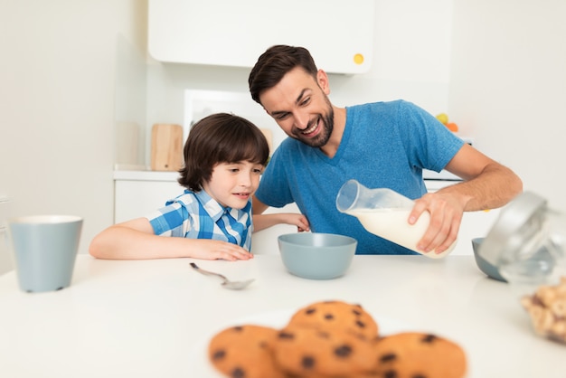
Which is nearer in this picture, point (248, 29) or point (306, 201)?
point (306, 201)

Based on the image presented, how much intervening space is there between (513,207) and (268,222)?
102 centimetres

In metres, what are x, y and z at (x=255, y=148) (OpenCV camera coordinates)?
(-0.08, -0.11, 1.17)

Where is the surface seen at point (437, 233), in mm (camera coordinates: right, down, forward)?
(263, 76, 712)

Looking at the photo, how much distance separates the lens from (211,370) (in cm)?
33

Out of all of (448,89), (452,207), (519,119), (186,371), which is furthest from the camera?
(448,89)

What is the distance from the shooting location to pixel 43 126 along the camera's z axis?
5.02 feet

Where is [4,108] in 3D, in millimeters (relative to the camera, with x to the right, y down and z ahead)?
(-895, -257, 1342)

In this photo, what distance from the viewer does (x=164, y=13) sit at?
2014 millimetres

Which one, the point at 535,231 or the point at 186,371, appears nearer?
the point at 186,371

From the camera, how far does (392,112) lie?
1236 mm

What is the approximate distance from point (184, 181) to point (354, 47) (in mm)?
1332

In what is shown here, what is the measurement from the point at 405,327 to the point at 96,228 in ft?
5.42

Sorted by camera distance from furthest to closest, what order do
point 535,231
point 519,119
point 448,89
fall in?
1. point 448,89
2. point 519,119
3. point 535,231

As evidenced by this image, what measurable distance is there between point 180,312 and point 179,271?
206 mm

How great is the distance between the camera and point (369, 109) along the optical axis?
4.20 ft

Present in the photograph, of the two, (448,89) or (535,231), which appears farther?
(448,89)

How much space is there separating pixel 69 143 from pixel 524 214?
65.2 inches

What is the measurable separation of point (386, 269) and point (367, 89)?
6.33 feet

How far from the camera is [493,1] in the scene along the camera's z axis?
2117mm

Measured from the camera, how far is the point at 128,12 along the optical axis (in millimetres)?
2074

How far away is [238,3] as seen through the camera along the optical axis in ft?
6.77

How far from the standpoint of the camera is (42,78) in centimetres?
152
